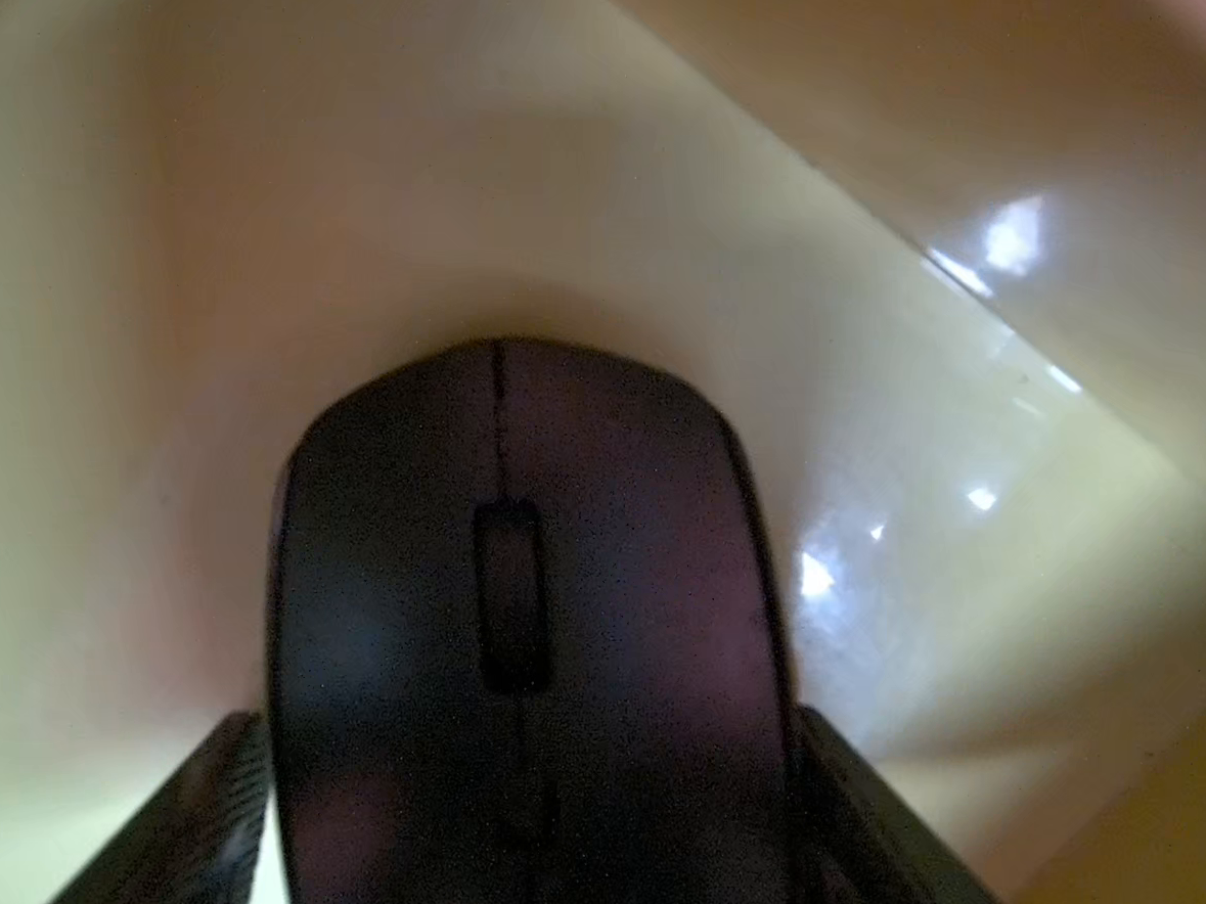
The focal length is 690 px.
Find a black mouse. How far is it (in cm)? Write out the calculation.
Location: (533, 727)
Edge pixels: (269, 662), (784, 662)
Span in the image = 784 - 269 = 515 px
True span ≈ 6.0 cm
Distance = focal length * true span / span in the image = 690 * 6.0 / 515 = 8.0 cm
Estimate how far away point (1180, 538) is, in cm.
9.2
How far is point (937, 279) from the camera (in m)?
0.086
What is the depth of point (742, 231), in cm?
8.6
